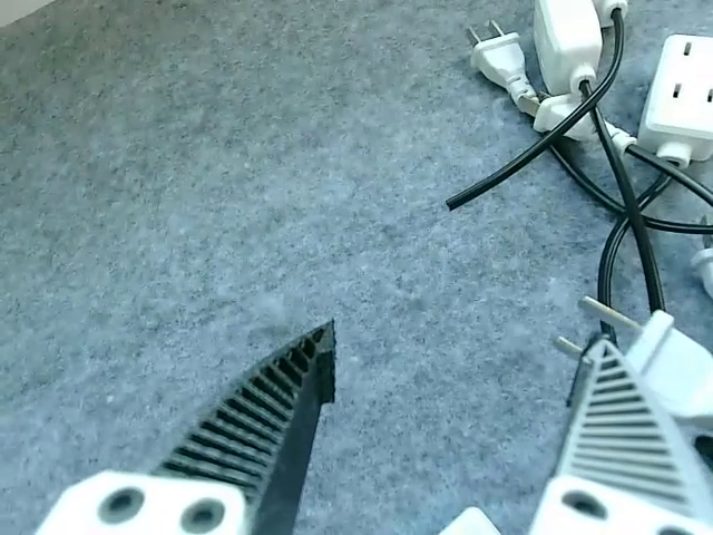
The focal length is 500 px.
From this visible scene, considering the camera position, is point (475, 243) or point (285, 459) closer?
point (285, 459)

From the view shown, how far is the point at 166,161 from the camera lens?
10.78 inches

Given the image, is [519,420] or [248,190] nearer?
[519,420]

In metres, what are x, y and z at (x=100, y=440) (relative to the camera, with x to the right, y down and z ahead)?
(-0.108, 0.073, 0.213)

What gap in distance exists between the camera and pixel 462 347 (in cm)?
19.9

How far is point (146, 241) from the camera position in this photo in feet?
0.834

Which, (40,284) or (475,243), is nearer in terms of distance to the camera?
(475,243)

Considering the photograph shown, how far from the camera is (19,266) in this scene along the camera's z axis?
26.4 cm

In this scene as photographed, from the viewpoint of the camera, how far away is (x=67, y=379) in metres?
0.230

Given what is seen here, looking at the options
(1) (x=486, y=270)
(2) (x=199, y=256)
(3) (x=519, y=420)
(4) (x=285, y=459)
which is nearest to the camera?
(4) (x=285, y=459)

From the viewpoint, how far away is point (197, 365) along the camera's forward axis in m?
0.219

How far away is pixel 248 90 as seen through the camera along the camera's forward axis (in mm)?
283

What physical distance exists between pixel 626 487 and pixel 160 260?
0.222 meters

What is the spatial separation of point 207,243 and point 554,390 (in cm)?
16.7

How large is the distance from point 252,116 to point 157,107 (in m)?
0.062

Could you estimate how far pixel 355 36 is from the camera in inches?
11.13

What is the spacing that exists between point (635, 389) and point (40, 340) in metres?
0.251

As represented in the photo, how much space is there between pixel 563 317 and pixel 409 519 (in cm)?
9.5

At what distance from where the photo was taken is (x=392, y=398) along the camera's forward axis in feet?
0.643

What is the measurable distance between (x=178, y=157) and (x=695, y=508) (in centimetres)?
26.6

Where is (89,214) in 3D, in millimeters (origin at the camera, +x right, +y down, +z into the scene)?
(-143, -28, 269)

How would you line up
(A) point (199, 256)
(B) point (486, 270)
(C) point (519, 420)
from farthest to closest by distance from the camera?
(A) point (199, 256) > (B) point (486, 270) > (C) point (519, 420)

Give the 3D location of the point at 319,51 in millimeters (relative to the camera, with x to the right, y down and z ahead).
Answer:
(-22, -121, 284)
